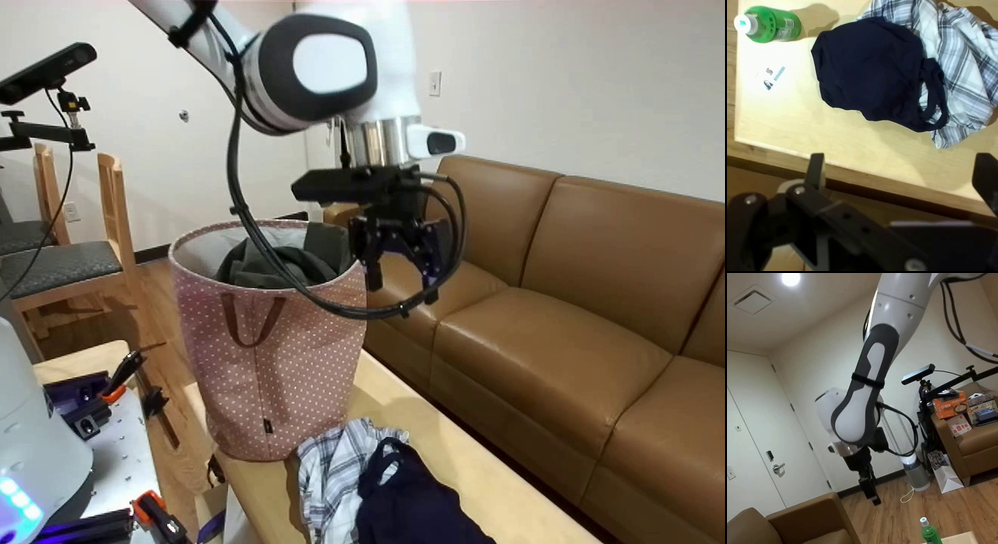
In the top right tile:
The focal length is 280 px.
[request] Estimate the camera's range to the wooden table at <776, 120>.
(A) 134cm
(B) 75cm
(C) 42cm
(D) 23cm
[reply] (B) 75cm
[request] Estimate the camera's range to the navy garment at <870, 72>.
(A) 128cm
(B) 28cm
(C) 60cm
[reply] (C) 60cm
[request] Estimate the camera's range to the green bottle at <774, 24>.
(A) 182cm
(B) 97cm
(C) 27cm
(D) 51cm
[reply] (D) 51cm
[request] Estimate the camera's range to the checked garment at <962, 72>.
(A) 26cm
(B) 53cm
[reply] (B) 53cm
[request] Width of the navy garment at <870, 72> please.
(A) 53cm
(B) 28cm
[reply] (B) 28cm
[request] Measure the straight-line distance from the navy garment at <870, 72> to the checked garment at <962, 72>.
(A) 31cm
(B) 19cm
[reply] (B) 19cm
